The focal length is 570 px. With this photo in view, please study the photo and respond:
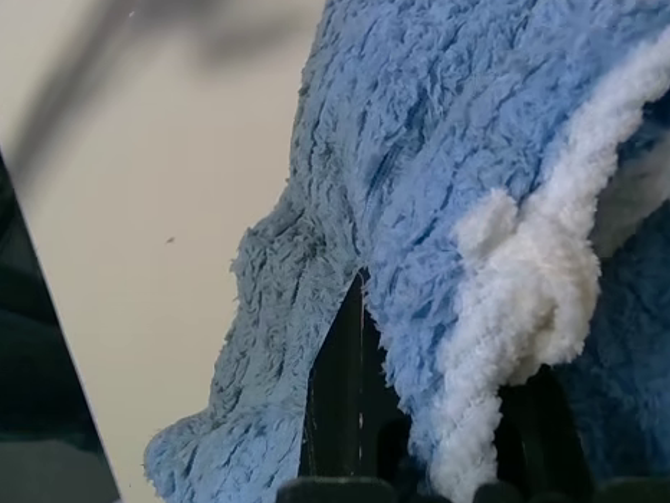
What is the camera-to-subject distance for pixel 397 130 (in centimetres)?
9.8

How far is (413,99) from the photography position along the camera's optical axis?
9.7 cm

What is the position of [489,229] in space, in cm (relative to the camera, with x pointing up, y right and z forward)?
(0.3, 2.0, 7.3)

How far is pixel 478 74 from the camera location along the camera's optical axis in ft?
0.293

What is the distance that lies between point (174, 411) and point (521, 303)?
0.141m

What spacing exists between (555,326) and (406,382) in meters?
0.021

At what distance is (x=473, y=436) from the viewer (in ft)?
0.221

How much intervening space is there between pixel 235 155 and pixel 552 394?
0.157 metres

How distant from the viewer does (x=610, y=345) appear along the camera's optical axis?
93mm

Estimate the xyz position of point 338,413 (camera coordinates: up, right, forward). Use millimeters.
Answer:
(-22, 1, 78)

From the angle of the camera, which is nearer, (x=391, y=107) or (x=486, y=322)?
(x=486, y=322)

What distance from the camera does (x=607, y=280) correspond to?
0.311ft

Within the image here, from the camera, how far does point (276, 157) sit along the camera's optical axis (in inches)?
7.55

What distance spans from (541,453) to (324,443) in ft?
0.092

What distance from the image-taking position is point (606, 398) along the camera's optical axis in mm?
91

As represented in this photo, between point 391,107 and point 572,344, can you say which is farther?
point 391,107

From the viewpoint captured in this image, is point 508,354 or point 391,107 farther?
point 391,107

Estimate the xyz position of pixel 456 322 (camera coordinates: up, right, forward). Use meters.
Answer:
(-0.009, 0.016, 0.072)

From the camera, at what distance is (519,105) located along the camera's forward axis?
0.081 m

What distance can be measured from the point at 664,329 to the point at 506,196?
0.129 ft
